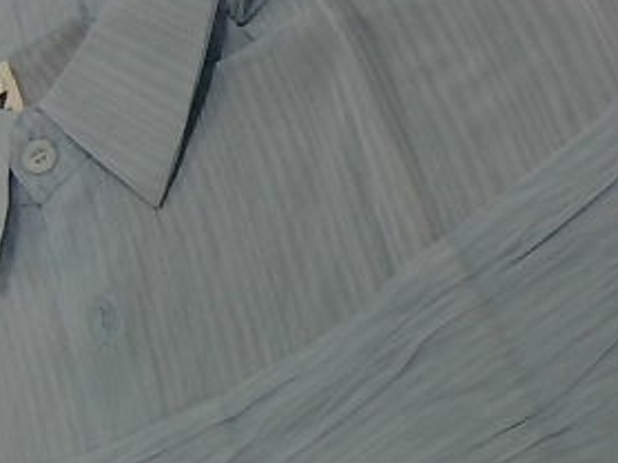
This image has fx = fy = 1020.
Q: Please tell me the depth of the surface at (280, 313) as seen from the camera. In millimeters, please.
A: 336 mm
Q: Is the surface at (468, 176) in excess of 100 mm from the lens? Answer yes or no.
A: Yes
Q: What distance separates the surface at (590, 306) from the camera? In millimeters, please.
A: 291 mm
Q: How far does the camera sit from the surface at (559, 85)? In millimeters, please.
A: 311 mm
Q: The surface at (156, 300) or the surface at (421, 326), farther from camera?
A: The surface at (156, 300)
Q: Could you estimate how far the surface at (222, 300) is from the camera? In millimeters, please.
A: 347 mm
